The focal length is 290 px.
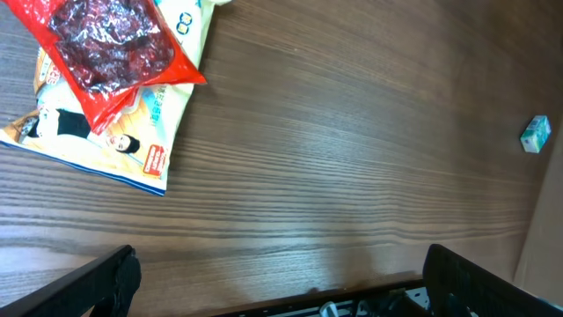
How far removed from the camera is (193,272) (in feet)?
1.149

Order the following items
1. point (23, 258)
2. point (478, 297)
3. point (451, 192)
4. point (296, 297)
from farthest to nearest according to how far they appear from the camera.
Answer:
point (451, 192)
point (296, 297)
point (23, 258)
point (478, 297)

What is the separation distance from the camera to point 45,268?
279 mm

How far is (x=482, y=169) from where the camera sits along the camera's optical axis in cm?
60.0

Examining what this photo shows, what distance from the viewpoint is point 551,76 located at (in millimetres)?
658

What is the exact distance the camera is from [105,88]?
0.736 feet

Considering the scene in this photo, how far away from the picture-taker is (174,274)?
0.340m

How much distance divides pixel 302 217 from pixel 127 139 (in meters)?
0.250

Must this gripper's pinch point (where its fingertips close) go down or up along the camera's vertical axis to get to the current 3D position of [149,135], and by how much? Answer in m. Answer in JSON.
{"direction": "up", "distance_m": 0.056}

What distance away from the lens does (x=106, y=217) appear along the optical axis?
0.296 m

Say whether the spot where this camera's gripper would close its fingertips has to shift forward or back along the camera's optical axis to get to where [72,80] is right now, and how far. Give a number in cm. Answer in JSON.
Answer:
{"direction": "forward", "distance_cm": 12.3}

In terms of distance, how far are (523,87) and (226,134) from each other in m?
0.670

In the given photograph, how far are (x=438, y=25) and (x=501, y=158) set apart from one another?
362 millimetres

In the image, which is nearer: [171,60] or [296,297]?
[171,60]

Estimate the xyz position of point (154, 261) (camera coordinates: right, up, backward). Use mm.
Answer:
(-145, -118, -326)

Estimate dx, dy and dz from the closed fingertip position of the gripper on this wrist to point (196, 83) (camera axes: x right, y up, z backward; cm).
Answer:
(-7.6, 10.4, -16.8)

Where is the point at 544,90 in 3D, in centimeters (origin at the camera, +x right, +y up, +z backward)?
(61.7, 16.2, -65.8)

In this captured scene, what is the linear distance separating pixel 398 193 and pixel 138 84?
0.429 meters

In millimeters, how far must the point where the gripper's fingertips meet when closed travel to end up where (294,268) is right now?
348

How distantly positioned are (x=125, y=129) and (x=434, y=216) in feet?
1.802

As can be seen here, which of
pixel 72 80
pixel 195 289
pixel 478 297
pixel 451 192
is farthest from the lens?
pixel 451 192

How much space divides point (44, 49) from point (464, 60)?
0.598 metres

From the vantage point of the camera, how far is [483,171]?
604 mm

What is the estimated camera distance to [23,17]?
20.4cm

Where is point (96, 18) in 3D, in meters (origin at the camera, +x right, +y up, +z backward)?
(-0.141, 0.108, -0.216)

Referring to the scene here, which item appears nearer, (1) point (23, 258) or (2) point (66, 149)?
(2) point (66, 149)
